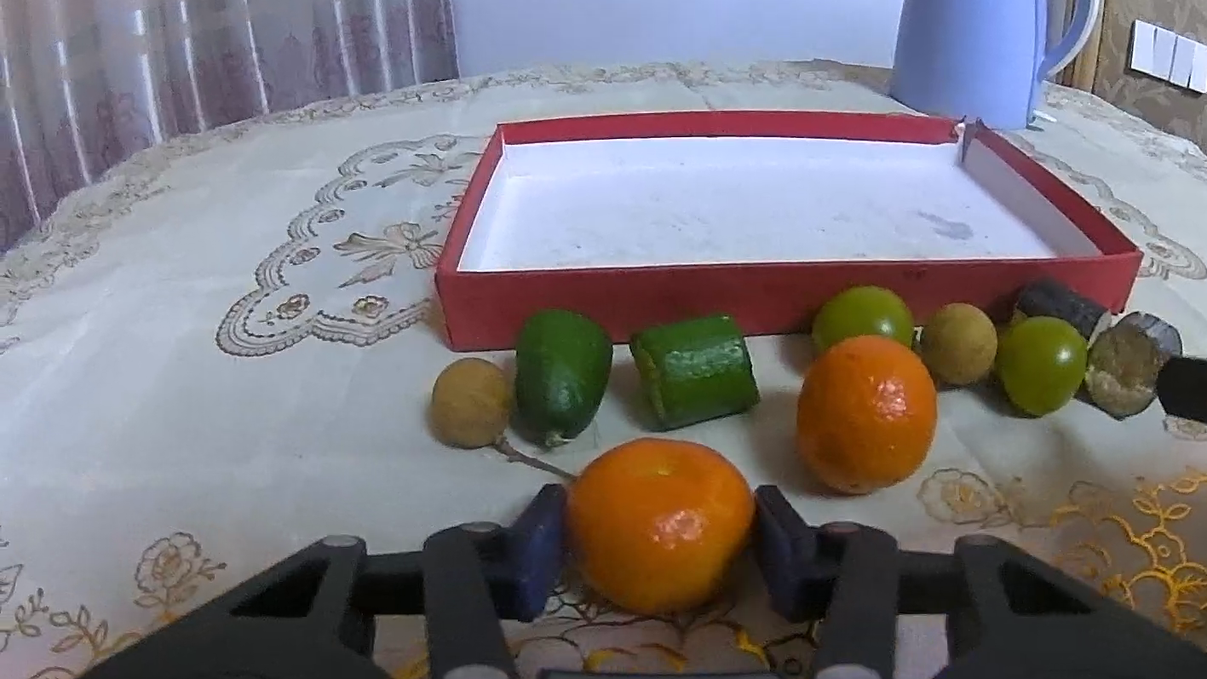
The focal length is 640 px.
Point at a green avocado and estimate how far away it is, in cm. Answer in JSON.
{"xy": [561, 371], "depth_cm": 18.8}
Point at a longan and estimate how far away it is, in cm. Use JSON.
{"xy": [471, 399], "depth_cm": 18.5}
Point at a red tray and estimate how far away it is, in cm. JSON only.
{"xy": [767, 298], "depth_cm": 22.6}
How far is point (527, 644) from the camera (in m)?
0.134
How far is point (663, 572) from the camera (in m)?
0.124
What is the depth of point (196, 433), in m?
0.189
